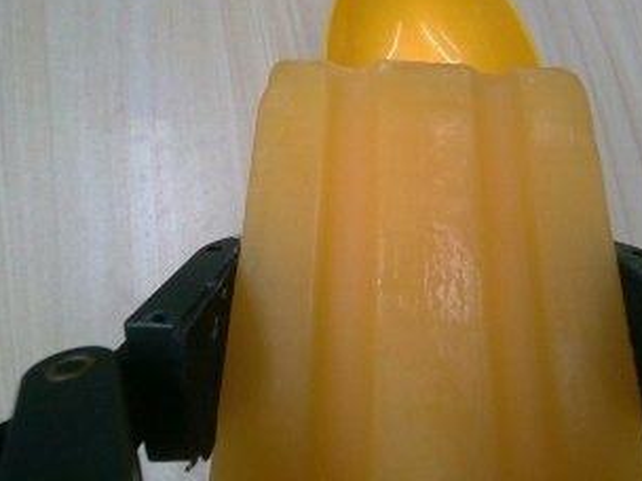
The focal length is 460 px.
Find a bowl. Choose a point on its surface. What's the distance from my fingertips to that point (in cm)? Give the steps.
Where the fingertips would meet: at (409, 254), depth ≈ 11.2 cm
Bowl: at (431, 24), depth ≈ 17.6 cm
Forward = object depth − fingertip depth = 17.6 − 11.2 = 6.4 cm
Right of the fingertips ≈ 1.4 cm
Down from the fingertips ≈ -8.5 cm
Straight-line distance = √(forward² + right² + down²) = √(6.4² + 1.4² + (-8.5)²) = 10.7 cm
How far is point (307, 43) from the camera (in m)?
0.224
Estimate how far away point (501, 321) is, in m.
0.076
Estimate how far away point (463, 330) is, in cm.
7.5
